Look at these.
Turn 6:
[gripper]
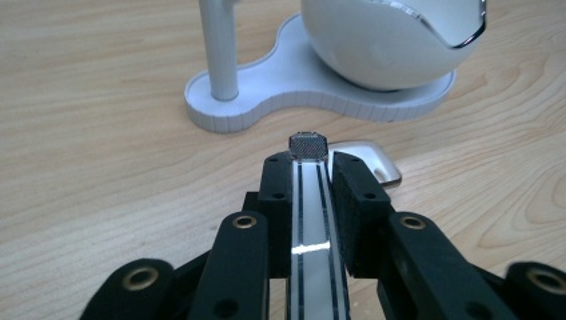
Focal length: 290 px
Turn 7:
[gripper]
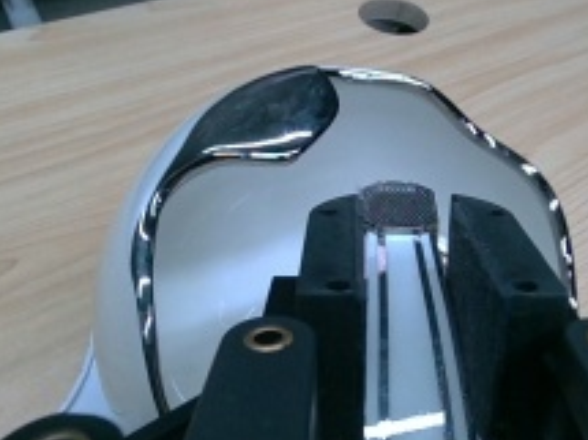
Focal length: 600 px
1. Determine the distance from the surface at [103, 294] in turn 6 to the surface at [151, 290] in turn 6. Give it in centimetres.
0.8 cm
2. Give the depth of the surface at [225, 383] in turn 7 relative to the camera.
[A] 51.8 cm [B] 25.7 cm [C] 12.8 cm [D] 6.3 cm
D
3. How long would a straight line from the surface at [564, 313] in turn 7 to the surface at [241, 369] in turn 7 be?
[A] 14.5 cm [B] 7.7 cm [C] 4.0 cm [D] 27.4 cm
C
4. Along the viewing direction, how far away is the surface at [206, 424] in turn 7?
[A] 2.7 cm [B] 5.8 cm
B
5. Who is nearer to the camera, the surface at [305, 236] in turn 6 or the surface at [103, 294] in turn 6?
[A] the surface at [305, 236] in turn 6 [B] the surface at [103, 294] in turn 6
B
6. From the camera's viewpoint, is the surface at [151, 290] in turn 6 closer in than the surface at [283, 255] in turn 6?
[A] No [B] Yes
B
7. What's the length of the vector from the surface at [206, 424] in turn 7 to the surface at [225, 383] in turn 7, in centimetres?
0.6 cm
